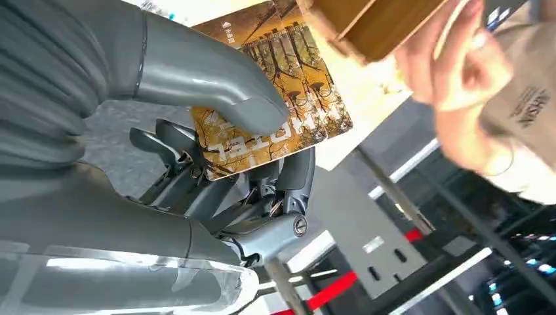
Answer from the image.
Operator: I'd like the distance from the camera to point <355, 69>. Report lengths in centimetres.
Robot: Roughly 43.4 centimeters
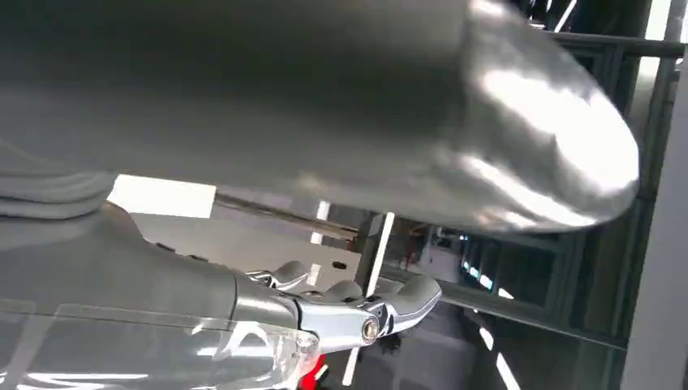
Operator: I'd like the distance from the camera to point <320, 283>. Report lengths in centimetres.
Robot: Roughly 108.9 centimeters
